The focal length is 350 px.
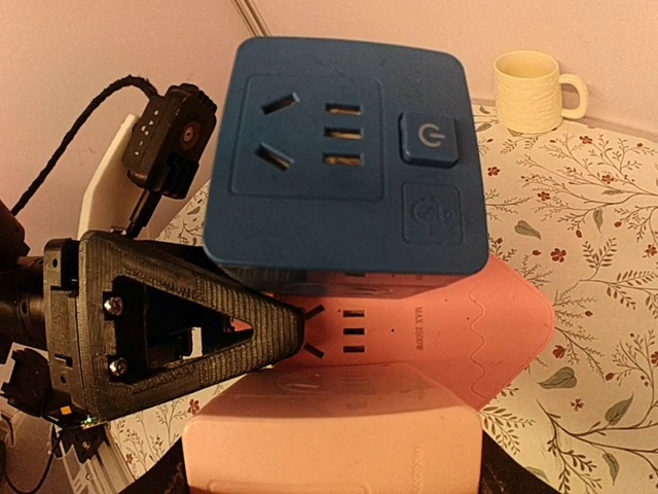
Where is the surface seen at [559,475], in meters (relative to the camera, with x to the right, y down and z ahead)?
(0.174, 0.175, 0.187)

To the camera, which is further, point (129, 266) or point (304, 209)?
point (129, 266)

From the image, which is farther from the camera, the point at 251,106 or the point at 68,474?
the point at 68,474

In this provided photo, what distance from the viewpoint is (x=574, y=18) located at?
304 mm

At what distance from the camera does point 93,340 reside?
0.311 feet

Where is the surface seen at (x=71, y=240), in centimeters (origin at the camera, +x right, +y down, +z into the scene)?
(-9.7, -0.2, 10.7)

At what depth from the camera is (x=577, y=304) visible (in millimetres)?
261

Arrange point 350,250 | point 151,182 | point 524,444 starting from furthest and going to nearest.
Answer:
point 524,444
point 151,182
point 350,250

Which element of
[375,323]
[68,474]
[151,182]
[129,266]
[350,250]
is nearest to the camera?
[350,250]

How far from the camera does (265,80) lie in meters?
0.071

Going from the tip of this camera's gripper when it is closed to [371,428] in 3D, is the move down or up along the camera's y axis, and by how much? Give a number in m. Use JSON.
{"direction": "up", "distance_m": 0.019}

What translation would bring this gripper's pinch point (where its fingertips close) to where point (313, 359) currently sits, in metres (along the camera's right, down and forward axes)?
(-0.007, -0.012, 0.025)

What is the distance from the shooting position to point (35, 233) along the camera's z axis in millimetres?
480

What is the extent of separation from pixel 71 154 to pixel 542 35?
772mm

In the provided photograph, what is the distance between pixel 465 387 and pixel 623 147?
0.427 metres

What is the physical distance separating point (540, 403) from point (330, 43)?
0.289 meters

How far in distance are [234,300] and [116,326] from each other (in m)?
0.043

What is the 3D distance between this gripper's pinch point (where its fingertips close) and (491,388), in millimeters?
65

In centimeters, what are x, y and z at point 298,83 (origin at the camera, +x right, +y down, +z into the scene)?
(-0.7, -3.5, 7.1)

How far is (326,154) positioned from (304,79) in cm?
1.9

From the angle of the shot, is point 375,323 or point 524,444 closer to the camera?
point 375,323

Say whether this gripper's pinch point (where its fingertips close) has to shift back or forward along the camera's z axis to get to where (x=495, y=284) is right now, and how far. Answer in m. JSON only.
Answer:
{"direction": "forward", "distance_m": 0.030}

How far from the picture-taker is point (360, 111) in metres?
0.072

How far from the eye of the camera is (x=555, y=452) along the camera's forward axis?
199 millimetres

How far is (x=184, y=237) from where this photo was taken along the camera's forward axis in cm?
57.1

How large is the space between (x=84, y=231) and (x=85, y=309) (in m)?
0.059

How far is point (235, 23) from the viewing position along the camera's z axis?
2.101ft
